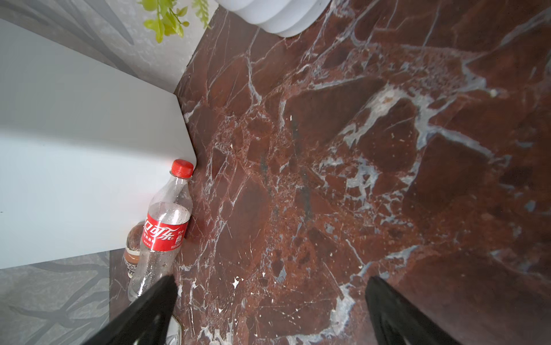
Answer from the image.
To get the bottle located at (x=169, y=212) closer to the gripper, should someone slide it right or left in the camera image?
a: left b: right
b: right
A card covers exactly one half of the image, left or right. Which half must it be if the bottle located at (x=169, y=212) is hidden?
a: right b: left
b: left
